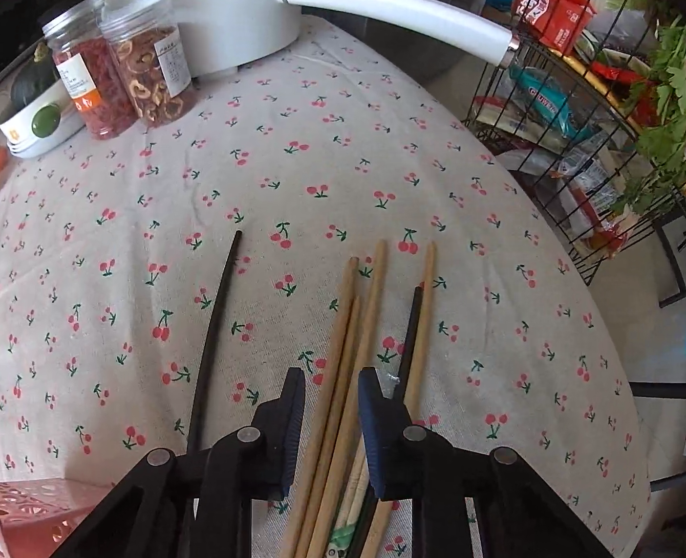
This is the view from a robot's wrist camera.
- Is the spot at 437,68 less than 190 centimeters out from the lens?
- Yes
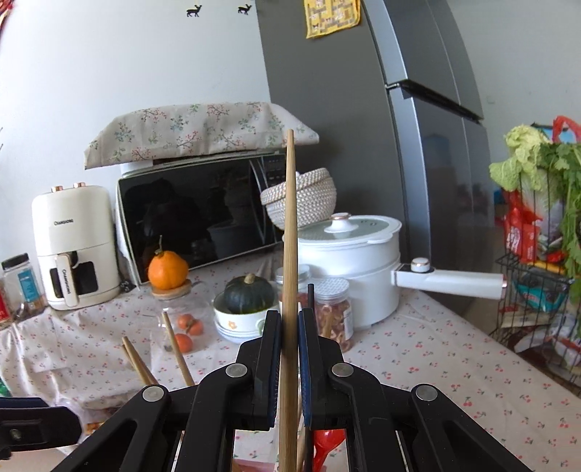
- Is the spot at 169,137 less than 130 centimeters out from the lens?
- Yes
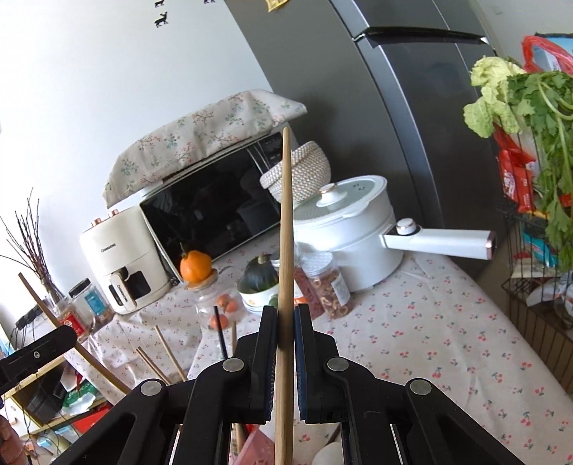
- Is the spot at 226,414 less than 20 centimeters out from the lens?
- Yes
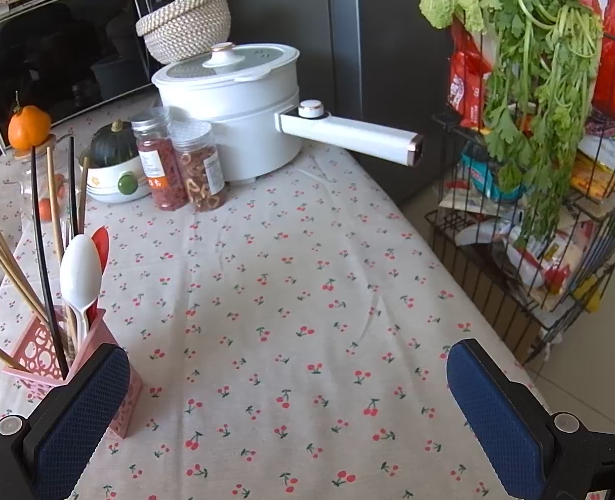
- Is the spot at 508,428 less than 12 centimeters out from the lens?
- Yes
